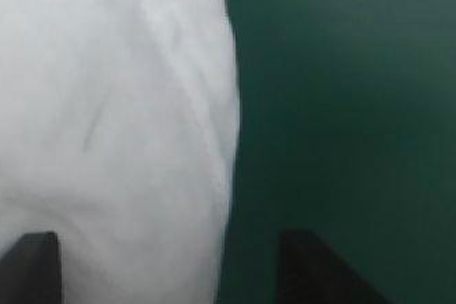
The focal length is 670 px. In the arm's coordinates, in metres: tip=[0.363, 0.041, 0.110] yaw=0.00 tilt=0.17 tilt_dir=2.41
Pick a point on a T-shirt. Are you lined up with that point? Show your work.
T-shirt: at (100, 121)
Where the gripper would land: (167, 254)
Offset right in the picture ≈ -0.013 m
Offset up in the picture ≈ 0.026 m
Picture right, in the arm's axes = (cos(yaw), sin(yaw)) = (cos(0.00), sin(0.00)) = (1.000, 0.000)
Picture up, in the arm's axes = (-sin(yaw), cos(yaw)) = (0.000, 1.000)
Move = offset right * picture right + offset up * picture up = -0.013 * (1.000, 0.000) + 0.026 * (0.000, 1.000) = (-0.013, 0.026) m
Goal = tip + move = (0.363, 0.041) + (-0.013, 0.026) = (0.350, 0.067) m
Length of the move = sqrt((-0.013)^2 + 0.026^2) = 0.029 m
Lined up (within 0.02 m)? 0.029 >= 0.02, so no
